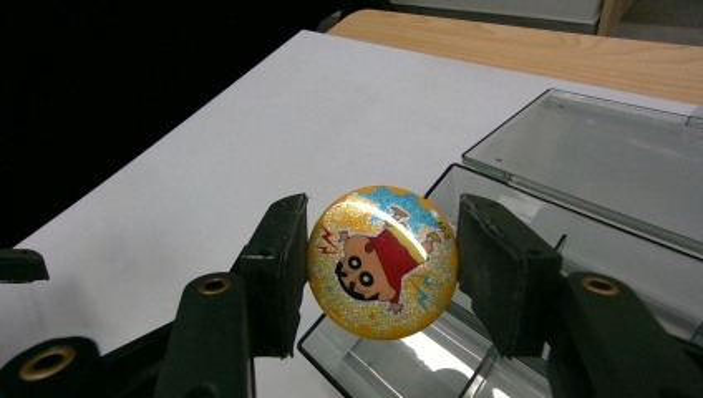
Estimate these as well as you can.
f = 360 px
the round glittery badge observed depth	0.088 meters
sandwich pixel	no sandwich in view
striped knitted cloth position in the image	not in view
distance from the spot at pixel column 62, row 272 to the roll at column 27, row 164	roll not visible
